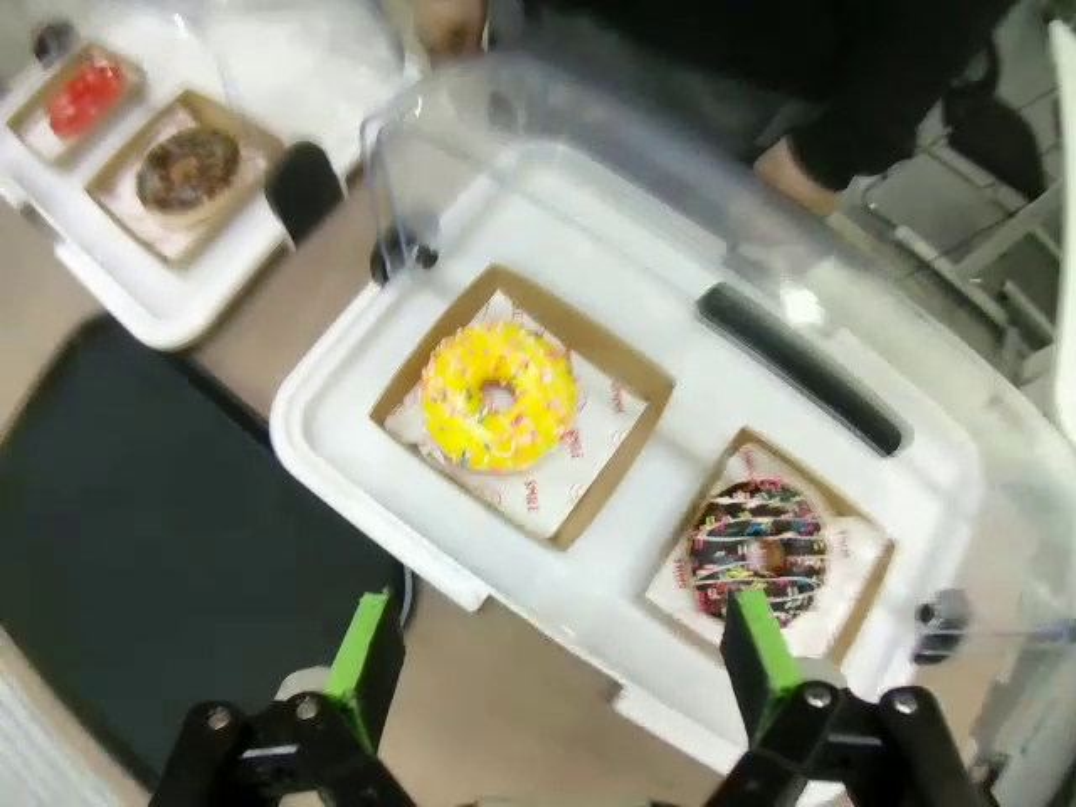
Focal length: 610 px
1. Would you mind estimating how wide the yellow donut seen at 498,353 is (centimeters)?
It measures about 8.8 centimeters.
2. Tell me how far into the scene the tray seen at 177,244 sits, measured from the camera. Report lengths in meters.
The tray seen at 177,244 sits about 0.387 meters away.
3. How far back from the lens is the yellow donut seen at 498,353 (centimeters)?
Roughly 35.5 centimeters from the viewpoint.
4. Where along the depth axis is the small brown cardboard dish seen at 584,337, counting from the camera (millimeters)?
Looks like 381 millimeters.
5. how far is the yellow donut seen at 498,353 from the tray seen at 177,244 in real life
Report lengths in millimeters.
My estimate is 266 millimeters.
